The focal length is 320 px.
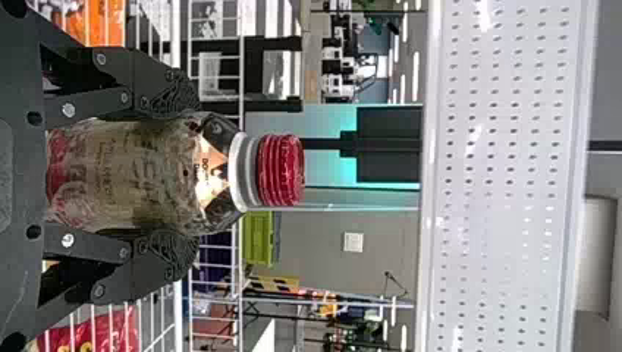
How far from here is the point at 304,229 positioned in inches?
81.51

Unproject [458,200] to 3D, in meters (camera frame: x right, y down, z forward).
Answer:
(0.188, 0.033, 0.404)

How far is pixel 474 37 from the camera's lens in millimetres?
388

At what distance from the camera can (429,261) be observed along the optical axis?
0.41 m

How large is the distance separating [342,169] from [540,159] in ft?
5.36

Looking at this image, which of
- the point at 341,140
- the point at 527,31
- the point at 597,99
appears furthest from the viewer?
the point at 597,99

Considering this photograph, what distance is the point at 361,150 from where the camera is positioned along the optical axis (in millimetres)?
1258

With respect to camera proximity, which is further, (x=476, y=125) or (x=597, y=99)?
(x=597, y=99)

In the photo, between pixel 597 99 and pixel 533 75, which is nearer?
pixel 533 75

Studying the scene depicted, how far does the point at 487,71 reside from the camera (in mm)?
388

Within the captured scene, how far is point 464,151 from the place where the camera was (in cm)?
39.9

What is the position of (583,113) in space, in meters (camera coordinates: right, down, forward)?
(0.327, -0.074, 0.378)

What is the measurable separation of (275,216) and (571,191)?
1.58m

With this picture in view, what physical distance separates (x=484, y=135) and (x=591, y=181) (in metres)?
2.27

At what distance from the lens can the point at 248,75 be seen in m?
2.07

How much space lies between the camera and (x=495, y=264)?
0.40 metres

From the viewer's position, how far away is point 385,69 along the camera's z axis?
827.0cm

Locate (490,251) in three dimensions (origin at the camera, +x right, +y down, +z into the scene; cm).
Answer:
(23.0, 9.8, 40.4)

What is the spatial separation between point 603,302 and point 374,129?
1806 mm

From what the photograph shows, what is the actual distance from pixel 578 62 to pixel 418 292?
0.34 m

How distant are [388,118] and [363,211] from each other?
0.80 meters

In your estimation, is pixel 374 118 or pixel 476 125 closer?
pixel 476 125

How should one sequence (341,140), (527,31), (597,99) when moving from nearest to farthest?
(527,31) < (341,140) < (597,99)
